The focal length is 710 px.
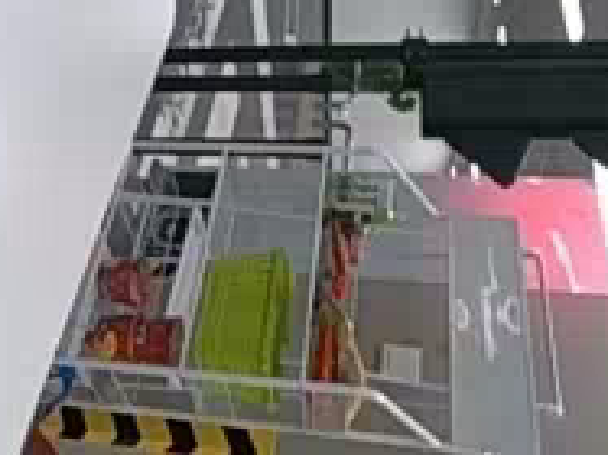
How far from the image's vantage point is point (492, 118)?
217.5cm

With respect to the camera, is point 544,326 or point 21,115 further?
point 544,326

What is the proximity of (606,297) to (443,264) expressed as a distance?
0.526m

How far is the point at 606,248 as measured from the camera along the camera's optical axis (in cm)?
280.8

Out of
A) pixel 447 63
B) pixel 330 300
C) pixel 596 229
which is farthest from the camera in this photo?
pixel 596 229

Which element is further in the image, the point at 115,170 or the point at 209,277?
the point at 209,277

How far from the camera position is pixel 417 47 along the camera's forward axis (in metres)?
2.147

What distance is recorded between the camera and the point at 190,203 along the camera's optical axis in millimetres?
2188

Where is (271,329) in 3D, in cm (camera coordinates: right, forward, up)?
(-8.1, 163.1, -23.8)

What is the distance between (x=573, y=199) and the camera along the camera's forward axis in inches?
115.60

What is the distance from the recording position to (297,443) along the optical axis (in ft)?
7.249

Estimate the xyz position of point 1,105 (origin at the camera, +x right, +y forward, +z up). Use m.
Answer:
(-0.205, 0.458, 0.083)

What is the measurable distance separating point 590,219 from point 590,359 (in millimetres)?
720

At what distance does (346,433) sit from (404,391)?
618 mm

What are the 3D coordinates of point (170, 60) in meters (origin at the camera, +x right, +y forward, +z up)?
(-0.423, 2.199, 0.522)

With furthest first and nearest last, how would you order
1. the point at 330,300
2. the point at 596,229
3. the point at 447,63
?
the point at 596,229, the point at 447,63, the point at 330,300

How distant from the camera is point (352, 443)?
219.5cm

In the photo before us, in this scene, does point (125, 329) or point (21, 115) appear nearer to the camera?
point (21, 115)

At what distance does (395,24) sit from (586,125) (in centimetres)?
913.9

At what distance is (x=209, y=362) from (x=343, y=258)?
43.8cm

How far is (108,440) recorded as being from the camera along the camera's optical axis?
2.243 metres

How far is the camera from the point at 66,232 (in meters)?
0.555

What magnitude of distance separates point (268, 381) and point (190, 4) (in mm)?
2828
